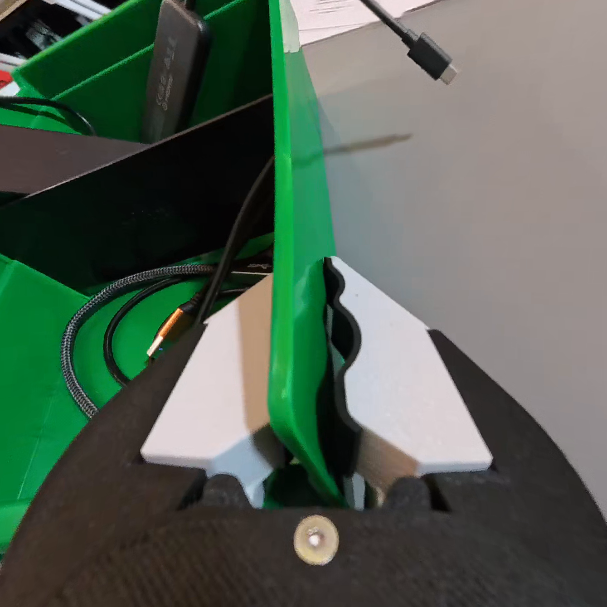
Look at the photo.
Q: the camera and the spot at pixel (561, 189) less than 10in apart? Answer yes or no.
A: Yes.
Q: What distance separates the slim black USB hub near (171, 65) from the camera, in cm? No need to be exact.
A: 22
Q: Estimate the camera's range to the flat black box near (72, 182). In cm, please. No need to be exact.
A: 19
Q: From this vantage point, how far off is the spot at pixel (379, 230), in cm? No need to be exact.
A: 21
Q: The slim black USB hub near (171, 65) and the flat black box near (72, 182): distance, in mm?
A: 94
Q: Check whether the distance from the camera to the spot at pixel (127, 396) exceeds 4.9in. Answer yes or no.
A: No.
